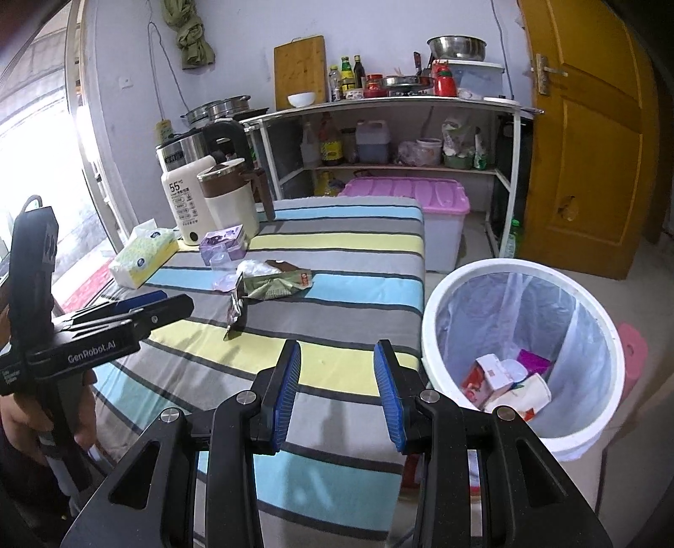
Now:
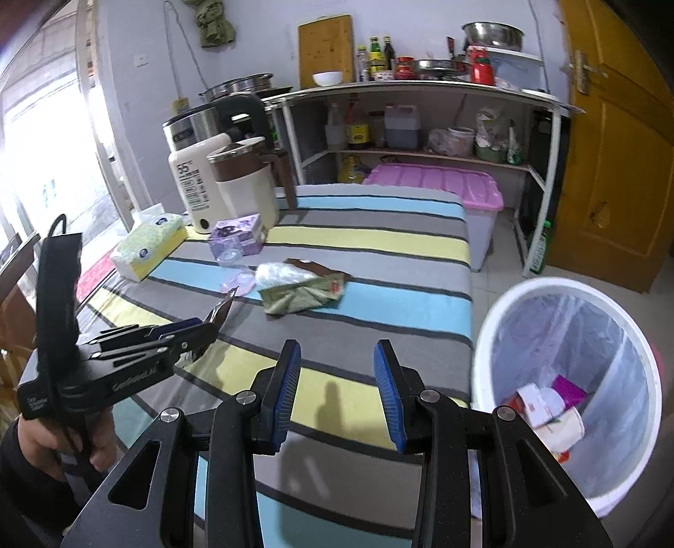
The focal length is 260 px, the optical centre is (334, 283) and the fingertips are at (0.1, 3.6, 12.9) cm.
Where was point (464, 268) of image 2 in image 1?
[417, 257]
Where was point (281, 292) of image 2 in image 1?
[259, 282]
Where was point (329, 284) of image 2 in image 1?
[299, 278]
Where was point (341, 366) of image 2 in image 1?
[310, 335]
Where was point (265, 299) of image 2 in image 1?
[246, 287]
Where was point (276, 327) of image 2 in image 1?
[254, 309]
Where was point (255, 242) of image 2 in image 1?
[240, 248]
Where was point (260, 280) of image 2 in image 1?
[241, 275]
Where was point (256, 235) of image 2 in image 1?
[240, 242]
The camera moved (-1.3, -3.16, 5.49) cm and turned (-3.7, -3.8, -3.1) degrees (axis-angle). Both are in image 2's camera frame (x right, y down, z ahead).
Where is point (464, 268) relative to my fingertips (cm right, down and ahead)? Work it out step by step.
In image 1: (417, 257)
Lens distortion: too large to triangulate
Depth ≈ 25.7 cm
Right of the camera ≈ 14.1 cm
Down from the camera ≈ -1.6 cm
From the fingertips = (right, down, depth) - fingertips = (14.1, -1.6, 25.7) - (0.1, 3.6, 12.9) = (14.0, -5.2, 12.8) cm
Between the fingers? no
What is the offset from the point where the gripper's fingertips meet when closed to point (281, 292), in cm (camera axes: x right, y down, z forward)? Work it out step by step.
In image 1: (259, 282)
Lens distortion: small
Without the rotation = (259, 282) rotated by (3.7, 3.8, 3.1) degrees = (278, 262)
Parallax in y = 262 - 292 = -30 px
Pixels from centre = 262 - 283 = -21 px
Depth = (focal length × move down - pixels from centre × move ahead) / parallax = (260 × (-3.16) - (-21) × 5.49) / (-30) = (-821.6 - (-115.29)) / (-30) = -706.31 / (-30) = 23.5 cm
Right of the camera = (x - centre x) × depth / focal length = (281 - 334) × 23.5 / 260 = -4.8 cm
Down from the camera = (y - centre y) × depth / focal length = (292 - 283) × 23.5 / 260 = 0.8 cm
From the fingertips = (right, down, depth) - fingertips = (-4.8, 0.8, 23.5) - (0.1, 3.6, 12.9) = (-4.9, -2.8, 10.6) cm
Between the fingers? no
